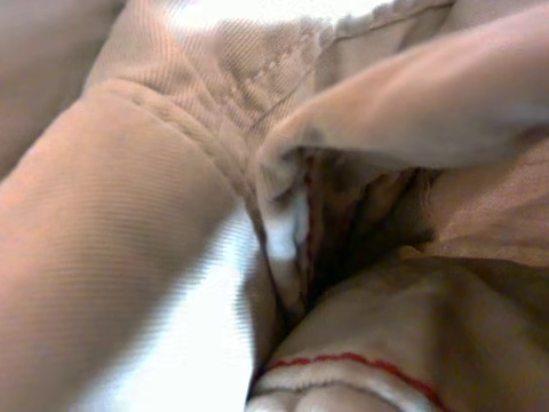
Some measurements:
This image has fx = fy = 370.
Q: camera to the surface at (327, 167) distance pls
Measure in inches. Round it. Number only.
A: 4
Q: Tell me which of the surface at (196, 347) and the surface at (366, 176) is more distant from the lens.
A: surface at (366, 176)
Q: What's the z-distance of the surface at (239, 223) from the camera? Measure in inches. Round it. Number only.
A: 3
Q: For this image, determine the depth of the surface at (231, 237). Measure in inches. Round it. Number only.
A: 3
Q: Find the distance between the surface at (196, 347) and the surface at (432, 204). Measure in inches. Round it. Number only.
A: 3
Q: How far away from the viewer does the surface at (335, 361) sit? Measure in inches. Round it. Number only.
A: 3
